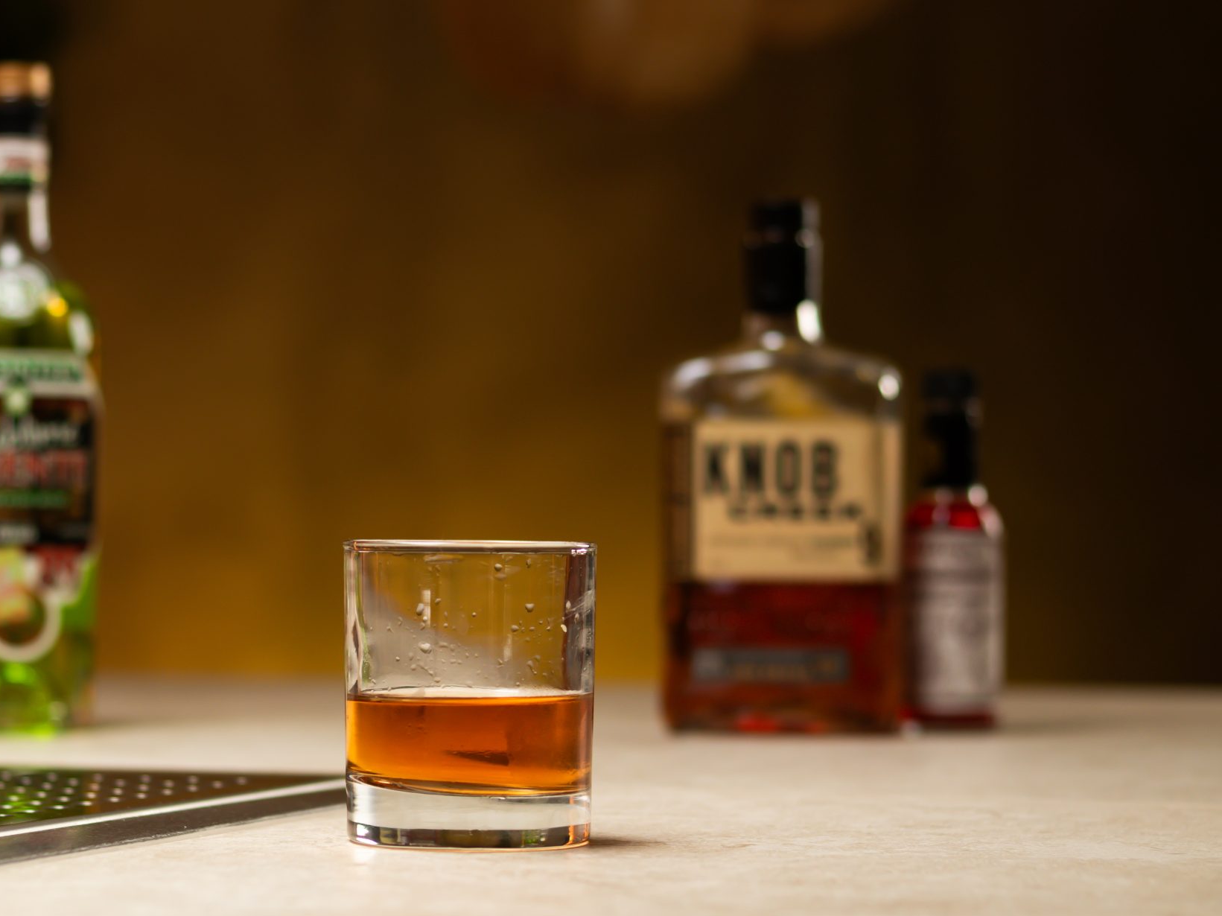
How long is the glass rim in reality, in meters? Roughly 0.08 m
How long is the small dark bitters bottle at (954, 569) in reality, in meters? Roughly 0.16 m
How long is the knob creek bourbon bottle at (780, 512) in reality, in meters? Roughly 0.23 m
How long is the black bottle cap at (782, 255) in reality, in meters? Roughly 0.05 m
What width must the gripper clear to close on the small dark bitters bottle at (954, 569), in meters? Roughly 0.04 m
